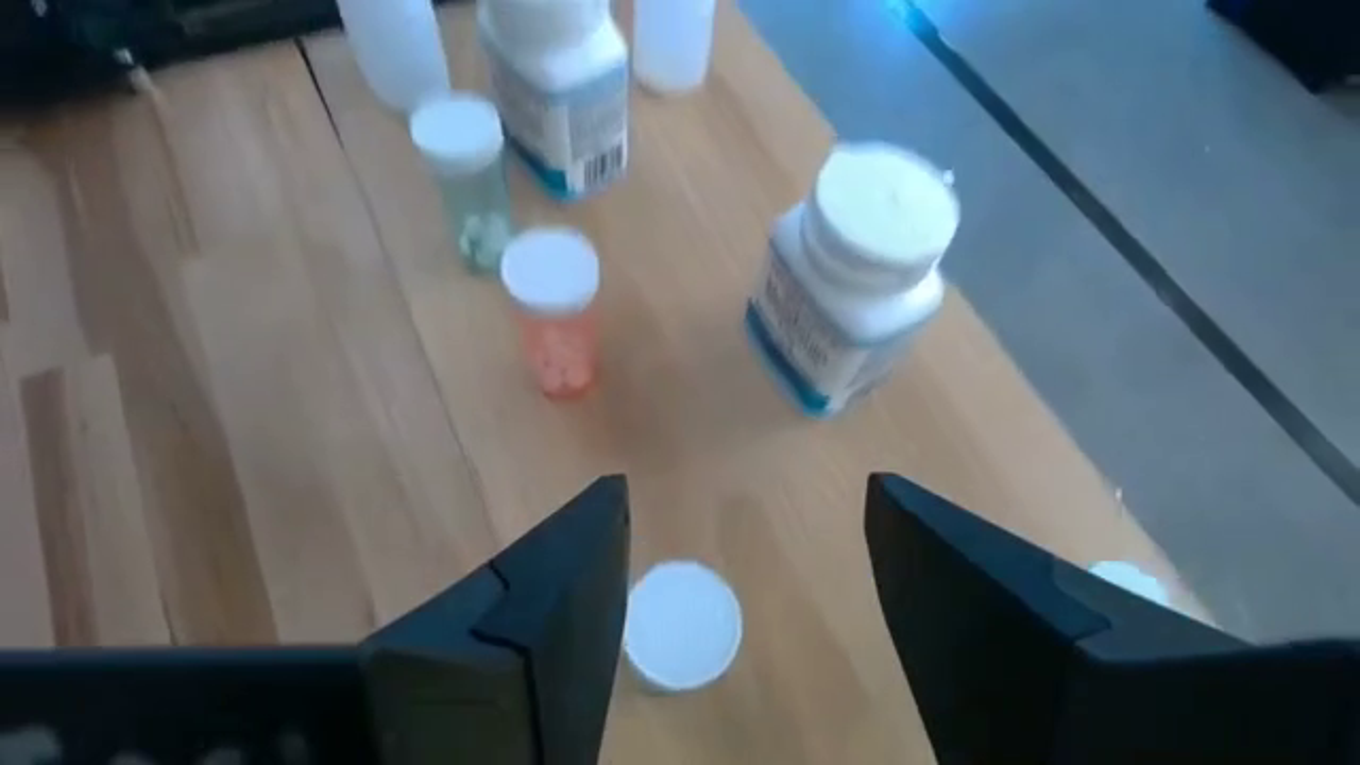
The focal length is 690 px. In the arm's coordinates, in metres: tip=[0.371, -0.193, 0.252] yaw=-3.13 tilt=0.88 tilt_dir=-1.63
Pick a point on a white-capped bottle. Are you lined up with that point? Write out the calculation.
White-capped bottle: pixel (681, 625)
Going straight down, the gripper lands at: (719, 579)
Error right in the picture ≈ -0.008 m
Error up in the picture ≈ -0.010 m
Picture right, in the arm's axes = (cos(yaw), sin(yaw)) = (cos(-3.13), sin(-3.13)) = (-1.000, -0.012)
Picture up, in the arm's axes = (-sin(yaw), cos(yaw)) = (0.012, -1.000)
Move = error right × picture right + error up × picture up = -0.008 × (-1.000, -0.012) + (-0.010) × (0.012, -1.000) = (0.008, 0.010) m
Goal = tip + move = (0.371, -0.193) + (0.008, 0.010) = (0.379, -0.183) m
Length of the move = √(0.008² + 0.010²) = 0.013 m
Lined up (within 0.02 m)? 0.013 < 0.02, so yes
